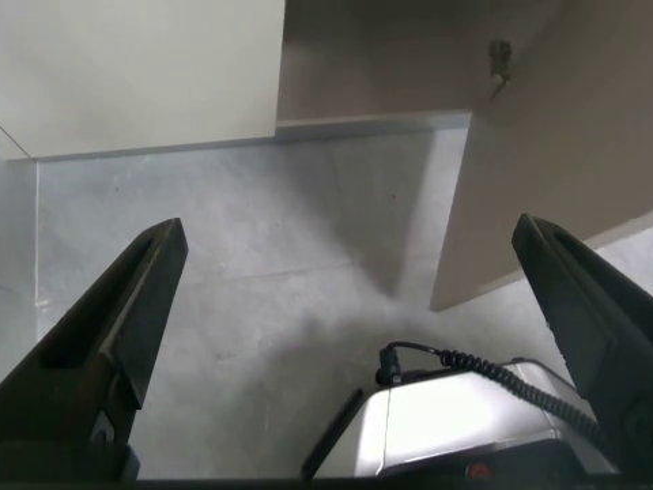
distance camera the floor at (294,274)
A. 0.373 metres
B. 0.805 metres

B.

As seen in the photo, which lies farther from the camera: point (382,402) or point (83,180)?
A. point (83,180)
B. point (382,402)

A.

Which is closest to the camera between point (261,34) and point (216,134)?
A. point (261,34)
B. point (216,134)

A.

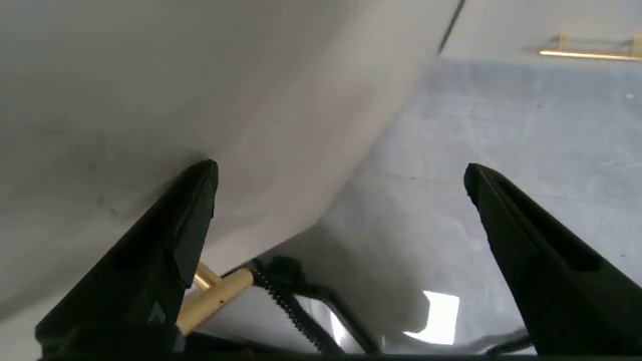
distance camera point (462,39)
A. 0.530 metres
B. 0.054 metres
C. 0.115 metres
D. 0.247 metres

A.

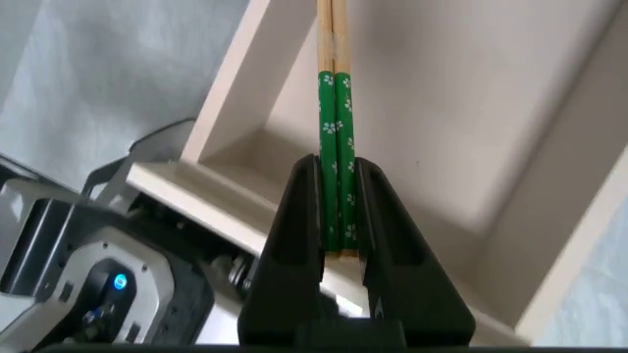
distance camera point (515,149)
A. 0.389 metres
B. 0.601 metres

A.

